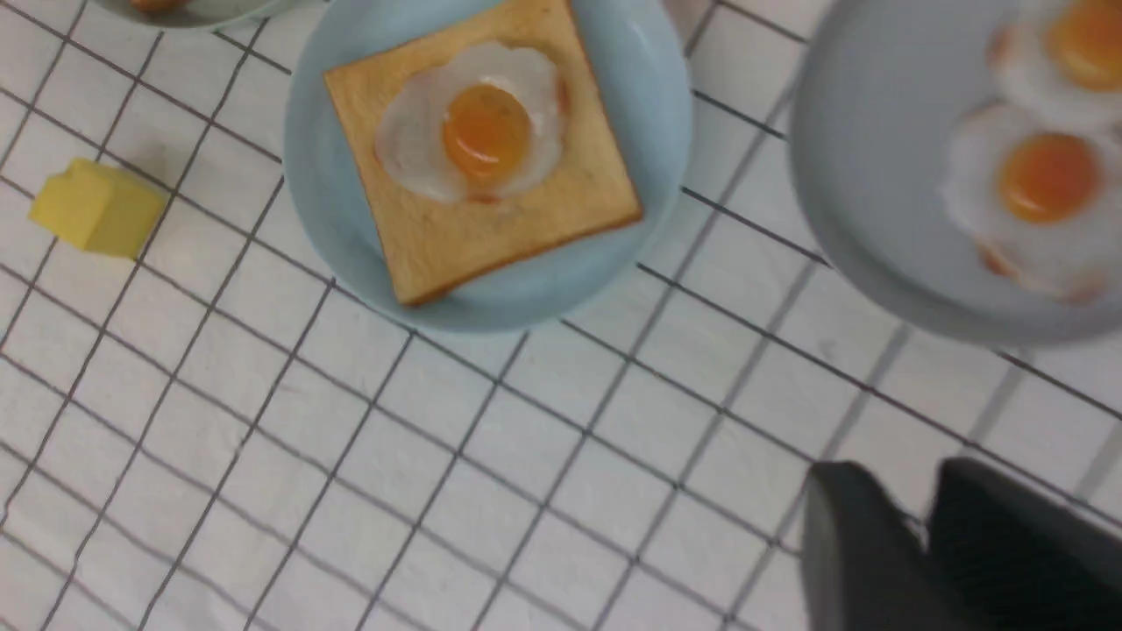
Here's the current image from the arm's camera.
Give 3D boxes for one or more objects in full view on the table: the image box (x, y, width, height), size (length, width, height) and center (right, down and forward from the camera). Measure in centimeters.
yellow block: [28, 158, 137, 101]; [4.1, 3.8, 3.6]; [-22.0, -5.3, 39.5] cm

